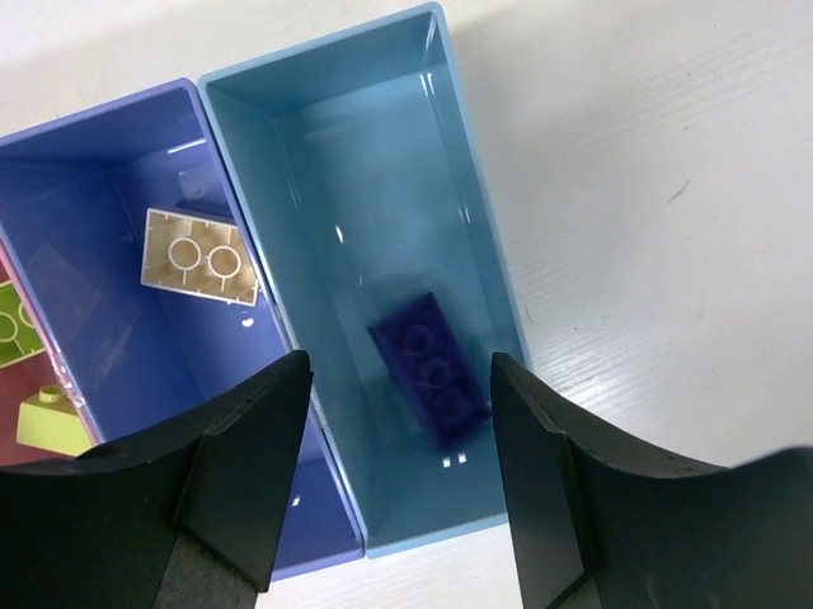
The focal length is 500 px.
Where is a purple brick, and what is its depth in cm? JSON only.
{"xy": [424, 358], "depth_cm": 21.8}
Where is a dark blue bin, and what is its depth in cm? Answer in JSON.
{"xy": [145, 352], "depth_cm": 20.3}
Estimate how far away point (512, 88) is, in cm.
21.2
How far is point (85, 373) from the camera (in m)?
0.167
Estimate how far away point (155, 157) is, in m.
0.211
